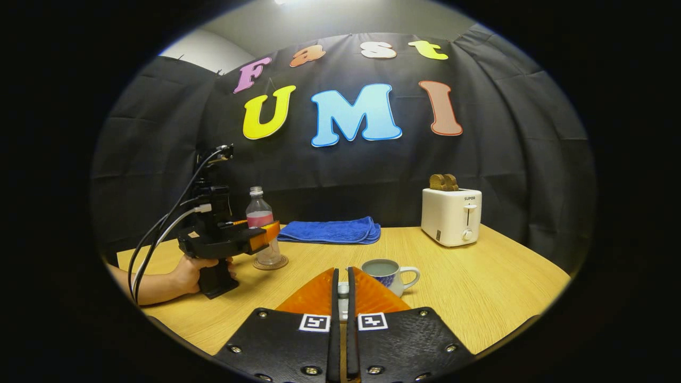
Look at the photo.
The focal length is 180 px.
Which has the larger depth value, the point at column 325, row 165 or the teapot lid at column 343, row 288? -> point at column 325, row 165
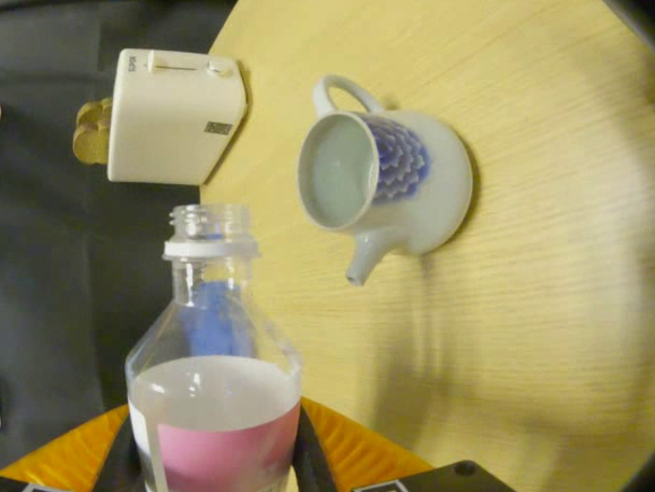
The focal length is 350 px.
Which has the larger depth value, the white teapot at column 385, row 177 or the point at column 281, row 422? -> white teapot at column 385, row 177
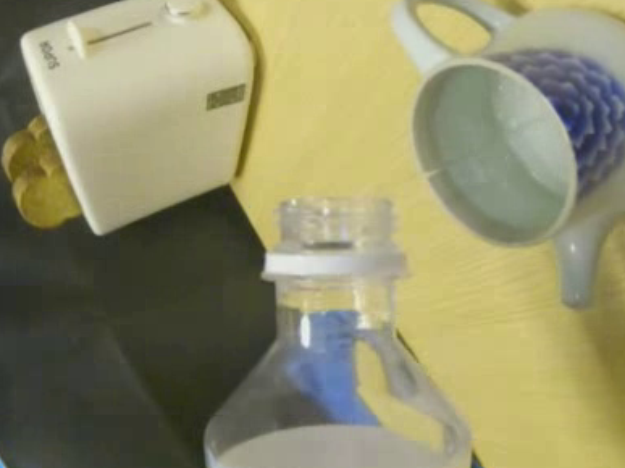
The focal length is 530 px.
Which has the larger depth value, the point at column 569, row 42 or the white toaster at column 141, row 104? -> white toaster at column 141, row 104
